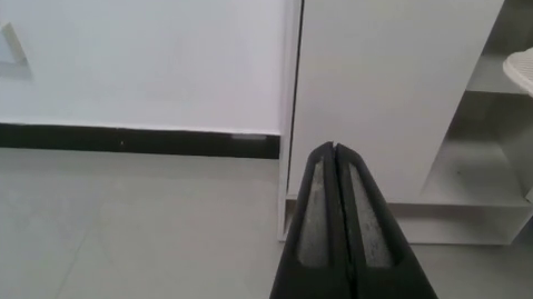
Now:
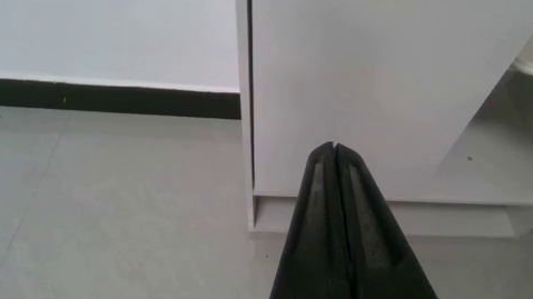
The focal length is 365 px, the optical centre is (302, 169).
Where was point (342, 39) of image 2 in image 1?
[361, 64]
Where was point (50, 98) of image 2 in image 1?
[111, 141]
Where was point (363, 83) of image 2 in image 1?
[375, 97]
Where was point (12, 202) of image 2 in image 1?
[79, 223]
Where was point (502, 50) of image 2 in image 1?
[467, 69]
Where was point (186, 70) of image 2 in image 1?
[225, 115]
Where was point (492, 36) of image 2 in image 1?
[459, 59]
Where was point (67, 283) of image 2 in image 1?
[128, 286]
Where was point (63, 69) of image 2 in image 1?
[127, 117]
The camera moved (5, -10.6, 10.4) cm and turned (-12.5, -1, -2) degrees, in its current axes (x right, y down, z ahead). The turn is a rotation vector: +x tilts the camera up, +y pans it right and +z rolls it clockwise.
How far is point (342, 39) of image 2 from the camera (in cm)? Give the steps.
Match in image 1: (361, 64)
Lens distortion: small
Without the rotation = (361, 64) rotated by (12.5, 1, 2) degrees = (379, -28)
Shift in y = -28 − 39 = -67 px
Pixels from centre = -28 − 169 = -197 px
Depth = (focal length × move down − pixels from centre × move ahead) / shift = (365 × (-10.6) − (-197) × 10.4) / (-67) = (-3869 − (-2048.8)) / (-67) = -1820.2 / (-67) = 27.2 cm
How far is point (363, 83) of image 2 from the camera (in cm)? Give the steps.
Match in image 1: (375, 97)
Lens distortion: small
Without the rotation = (375, 97) rotated by (12.5, 1, 2) degrees = (391, 12)
Shift in y = 12 − 83 = -71 px
Pixels from centre = 12 − 169 = -157 px
Depth = (focal length × move down − pixels from centre × move ahead) / shift = (365 × (-10.6) − (-157) × 10.4) / (-71) = (-3869 − (-1632.8)) / (-71) = -2236.2 / (-71) = 31.5 cm
